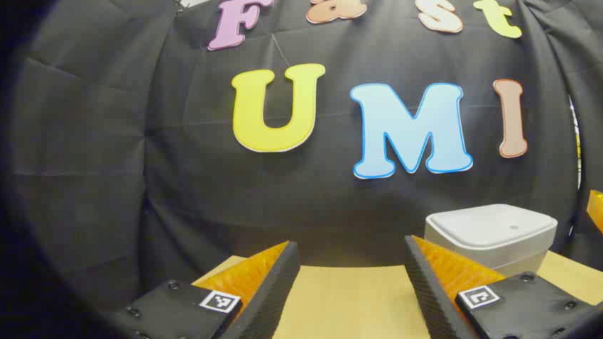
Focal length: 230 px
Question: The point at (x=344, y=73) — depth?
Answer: The point at (x=344, y=73) is at a depth of 70.5 cm.

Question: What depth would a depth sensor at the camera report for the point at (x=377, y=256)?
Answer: From the viewpoint of this photo, the point at (x=377, y=256) is 72.6 cm away.

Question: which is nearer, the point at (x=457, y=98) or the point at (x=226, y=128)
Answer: Of the two, the point at (x=457, y=98) and the point at (x=226, y=128), the one nearest the camera is the point at (x=457, y=98).

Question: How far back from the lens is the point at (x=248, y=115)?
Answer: The z-distance from the camera to the point at (x=248, y=115) is 77.3 cm.

